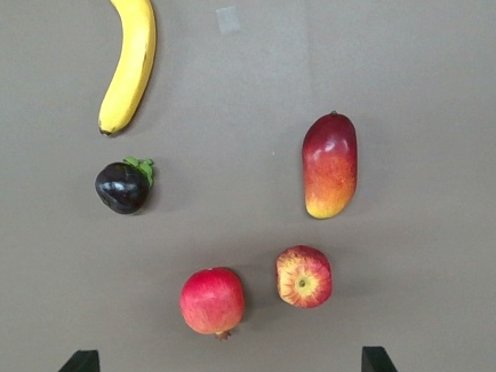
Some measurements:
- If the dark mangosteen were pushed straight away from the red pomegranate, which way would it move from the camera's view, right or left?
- left
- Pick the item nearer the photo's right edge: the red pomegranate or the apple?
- the apple
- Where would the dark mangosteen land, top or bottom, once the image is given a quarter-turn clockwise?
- top
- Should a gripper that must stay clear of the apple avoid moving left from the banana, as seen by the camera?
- no
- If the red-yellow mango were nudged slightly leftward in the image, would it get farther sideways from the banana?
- no
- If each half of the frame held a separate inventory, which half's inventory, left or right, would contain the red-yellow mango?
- right
